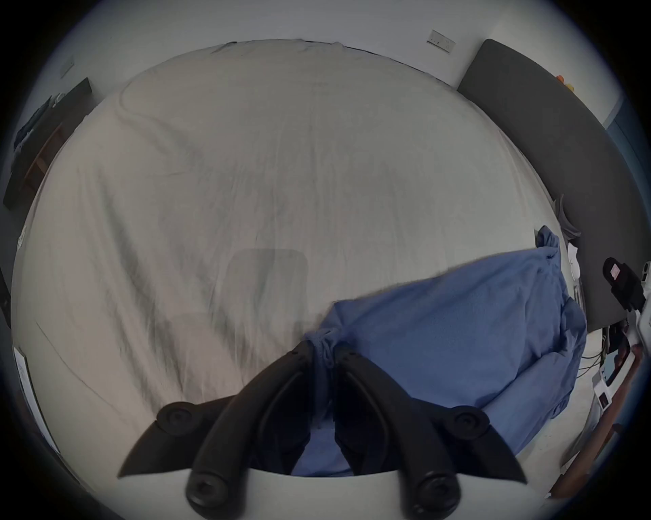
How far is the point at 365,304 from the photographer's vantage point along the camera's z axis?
12.4 centimetres

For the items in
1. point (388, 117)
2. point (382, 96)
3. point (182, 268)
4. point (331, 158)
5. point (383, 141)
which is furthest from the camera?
point (382, 96)

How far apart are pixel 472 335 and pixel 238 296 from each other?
8.03 inches

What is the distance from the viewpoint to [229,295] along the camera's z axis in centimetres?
11.0

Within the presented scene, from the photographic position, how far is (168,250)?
0.362 feet

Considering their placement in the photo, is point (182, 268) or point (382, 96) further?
point (382, 96)

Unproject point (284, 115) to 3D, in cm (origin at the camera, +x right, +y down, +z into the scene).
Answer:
(-5.0, -17.5, 18.6)

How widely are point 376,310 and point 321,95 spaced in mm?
306

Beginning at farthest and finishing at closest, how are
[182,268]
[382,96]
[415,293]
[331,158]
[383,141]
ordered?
1. [382,96]
2. [383,141]
3. [331,158]
4. [415,293]
5. [182,268]

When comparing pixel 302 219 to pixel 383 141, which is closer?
pixel 302 219

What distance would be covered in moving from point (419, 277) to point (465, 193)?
154 millimetres

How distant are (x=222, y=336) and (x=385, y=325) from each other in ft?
0.357

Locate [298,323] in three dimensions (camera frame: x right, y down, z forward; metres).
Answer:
(-0.017, 0.038, 0.112)

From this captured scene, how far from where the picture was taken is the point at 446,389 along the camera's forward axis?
12.0cm

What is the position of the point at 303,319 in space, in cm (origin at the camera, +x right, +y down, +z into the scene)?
(-1.3, 3.6, 11.4)

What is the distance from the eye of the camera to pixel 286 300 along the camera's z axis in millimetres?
115

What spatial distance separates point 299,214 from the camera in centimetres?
13.9

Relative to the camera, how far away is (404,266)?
13.9cm

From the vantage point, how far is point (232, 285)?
11.2cm

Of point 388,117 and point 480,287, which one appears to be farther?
point 388,117

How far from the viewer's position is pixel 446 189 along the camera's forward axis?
187 mm

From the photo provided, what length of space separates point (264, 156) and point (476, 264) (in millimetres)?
231

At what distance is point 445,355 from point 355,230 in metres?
0.133
